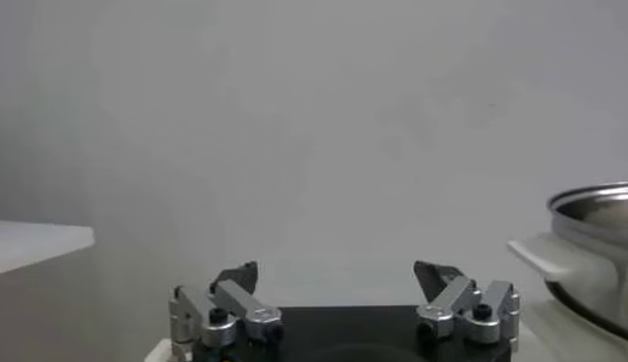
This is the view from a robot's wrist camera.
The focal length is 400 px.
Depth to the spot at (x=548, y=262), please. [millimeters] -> The spot at (x=548, y=262) sits about 290 millimeters away.
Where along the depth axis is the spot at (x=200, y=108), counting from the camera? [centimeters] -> Its depth is about 65.7 centimeters.
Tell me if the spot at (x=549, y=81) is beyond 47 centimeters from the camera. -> Yes
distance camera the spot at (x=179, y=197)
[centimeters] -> Its depth is about 68.6 centimeters.
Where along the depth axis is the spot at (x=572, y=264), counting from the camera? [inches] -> I'd estimate 10.9 inches.
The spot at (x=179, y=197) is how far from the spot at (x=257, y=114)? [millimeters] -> The distance is about 199 millimeters.
